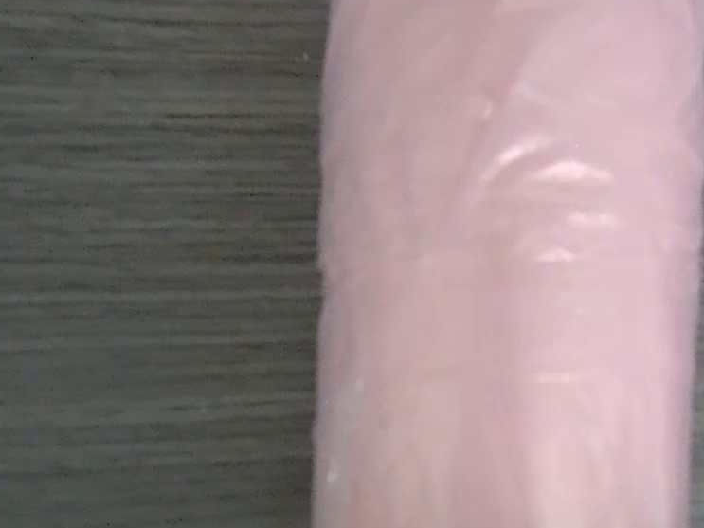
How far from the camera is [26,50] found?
113 millimetres

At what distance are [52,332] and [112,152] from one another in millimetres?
27

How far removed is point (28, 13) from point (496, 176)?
0.087 m

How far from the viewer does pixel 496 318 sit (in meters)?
0.063

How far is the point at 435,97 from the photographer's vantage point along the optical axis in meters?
0.067

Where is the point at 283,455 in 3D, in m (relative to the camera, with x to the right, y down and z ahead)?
(-0.009, 0.028, 0.103)

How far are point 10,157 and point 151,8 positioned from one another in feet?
0.102

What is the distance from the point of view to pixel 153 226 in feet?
0.356

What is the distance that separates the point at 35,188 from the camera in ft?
0.363

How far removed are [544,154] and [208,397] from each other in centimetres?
6.5

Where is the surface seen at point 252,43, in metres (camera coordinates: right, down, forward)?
(-0.015, -0.034, 0.111)

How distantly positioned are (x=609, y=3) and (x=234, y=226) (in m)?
0.066

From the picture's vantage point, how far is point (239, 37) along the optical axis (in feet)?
0.365

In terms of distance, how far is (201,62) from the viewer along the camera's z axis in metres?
0.111

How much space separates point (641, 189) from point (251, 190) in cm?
6.4

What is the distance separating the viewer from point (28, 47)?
0.113 m

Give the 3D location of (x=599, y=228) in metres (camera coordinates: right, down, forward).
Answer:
(0.026, -0.003, 0.063)

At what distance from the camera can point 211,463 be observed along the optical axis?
0.104 metres
